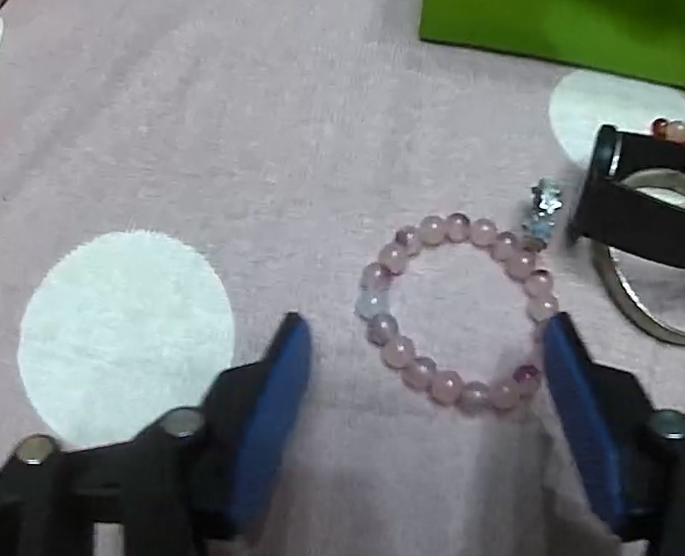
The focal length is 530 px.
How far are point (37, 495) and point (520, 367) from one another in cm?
11.9

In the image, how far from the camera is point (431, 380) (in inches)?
5.32

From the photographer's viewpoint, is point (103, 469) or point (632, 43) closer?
point (103, 469)

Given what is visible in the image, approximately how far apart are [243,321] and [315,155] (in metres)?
0.06

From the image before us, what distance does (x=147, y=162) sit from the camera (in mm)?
170

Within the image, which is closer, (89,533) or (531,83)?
(89,533)

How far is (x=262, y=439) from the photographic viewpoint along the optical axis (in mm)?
95

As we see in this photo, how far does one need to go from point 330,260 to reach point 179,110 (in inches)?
3.27

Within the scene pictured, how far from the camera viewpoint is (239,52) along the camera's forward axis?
19.1 centimetres

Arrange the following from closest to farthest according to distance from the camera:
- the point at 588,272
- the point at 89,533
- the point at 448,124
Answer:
the point at 89,533 → the point at 588,272 → the point at 448,124

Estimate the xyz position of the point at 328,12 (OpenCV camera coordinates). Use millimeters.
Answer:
(-8, -110, 200)

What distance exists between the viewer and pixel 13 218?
0.531 feet

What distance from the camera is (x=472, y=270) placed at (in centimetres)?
14.9

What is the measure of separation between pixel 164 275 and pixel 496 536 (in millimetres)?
117

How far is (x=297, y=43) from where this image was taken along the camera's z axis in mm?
191

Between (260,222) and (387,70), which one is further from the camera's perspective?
(387,70)

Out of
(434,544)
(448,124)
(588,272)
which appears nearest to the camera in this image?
(434,544)

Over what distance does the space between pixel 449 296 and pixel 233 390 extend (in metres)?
0.07

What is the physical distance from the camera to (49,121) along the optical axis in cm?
18.0

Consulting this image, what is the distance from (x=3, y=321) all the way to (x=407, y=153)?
0.482 ft

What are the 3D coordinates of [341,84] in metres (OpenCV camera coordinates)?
(-0.001, -0.070, 0.181)

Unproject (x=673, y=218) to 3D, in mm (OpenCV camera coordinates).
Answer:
(87, -13, 118)

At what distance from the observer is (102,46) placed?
19.7 centimetres
